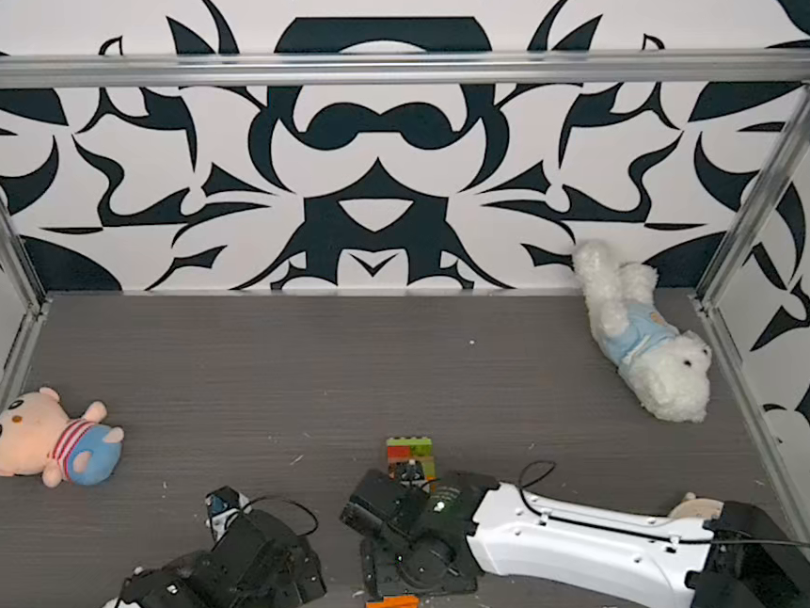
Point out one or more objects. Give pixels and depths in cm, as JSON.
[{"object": "pink plush pig toy", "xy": [29, 432], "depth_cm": 94.9}, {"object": "white plush dog blue shirt", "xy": [666, 364], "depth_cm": 102.0}]
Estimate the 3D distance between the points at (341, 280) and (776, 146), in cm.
69.5
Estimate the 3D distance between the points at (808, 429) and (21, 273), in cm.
124.5
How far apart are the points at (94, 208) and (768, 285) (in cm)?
107.3
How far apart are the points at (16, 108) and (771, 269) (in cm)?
115.7
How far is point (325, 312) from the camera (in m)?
1.26
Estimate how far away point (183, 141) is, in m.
1.05
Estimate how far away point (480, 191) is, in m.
1.12
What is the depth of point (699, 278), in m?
1.27
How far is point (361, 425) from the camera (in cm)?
106.4
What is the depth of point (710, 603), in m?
0.45
